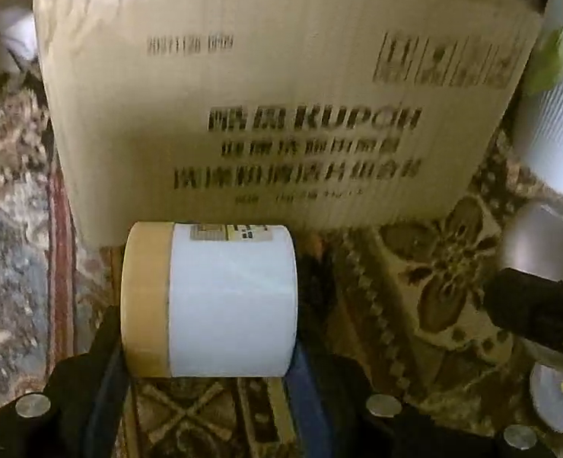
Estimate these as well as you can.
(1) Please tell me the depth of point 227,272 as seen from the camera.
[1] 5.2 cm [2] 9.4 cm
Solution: [2]
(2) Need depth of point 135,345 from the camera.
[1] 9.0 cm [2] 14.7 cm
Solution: [1]
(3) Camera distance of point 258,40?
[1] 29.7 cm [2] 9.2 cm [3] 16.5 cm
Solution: [3]
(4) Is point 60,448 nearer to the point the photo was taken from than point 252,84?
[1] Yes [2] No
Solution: [1]
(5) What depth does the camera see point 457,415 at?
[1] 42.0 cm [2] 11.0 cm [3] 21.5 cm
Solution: [3]
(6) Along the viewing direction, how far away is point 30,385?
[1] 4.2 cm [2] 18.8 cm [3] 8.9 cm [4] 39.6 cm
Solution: [2]
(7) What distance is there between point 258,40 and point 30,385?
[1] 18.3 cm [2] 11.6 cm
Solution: [1]
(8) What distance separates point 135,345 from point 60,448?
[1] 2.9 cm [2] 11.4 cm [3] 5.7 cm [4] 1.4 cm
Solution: [1]
